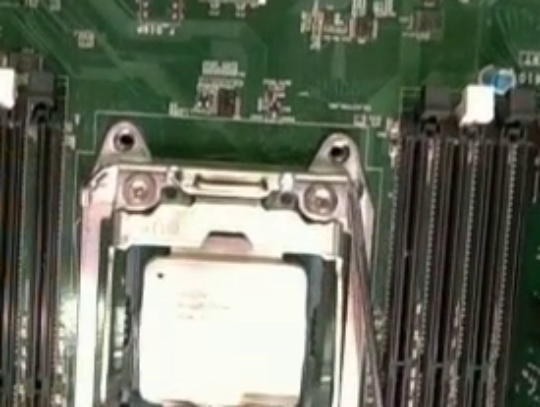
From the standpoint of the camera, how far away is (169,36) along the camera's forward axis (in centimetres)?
19.7

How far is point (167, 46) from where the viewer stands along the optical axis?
198 mm

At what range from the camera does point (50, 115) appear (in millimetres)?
186

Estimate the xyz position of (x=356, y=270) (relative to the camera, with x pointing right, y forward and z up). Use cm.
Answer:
(2.2, 20.9, -1.7)

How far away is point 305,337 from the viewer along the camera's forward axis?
205 millimetres

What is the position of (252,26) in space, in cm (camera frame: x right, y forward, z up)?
(-0.5, 19.9, 4.6)

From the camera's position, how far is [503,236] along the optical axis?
0.687ft

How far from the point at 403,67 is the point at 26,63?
9.8 cm

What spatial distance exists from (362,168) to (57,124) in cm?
8.0

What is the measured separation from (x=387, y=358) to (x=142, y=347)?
0.213 feet

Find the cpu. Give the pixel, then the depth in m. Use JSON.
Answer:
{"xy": [218, 329], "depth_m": 0.201}

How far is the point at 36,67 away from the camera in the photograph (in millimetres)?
193

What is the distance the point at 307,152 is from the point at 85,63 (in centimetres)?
6.2

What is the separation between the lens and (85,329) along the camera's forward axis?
0.671 feet

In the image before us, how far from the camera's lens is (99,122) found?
0.199 metres
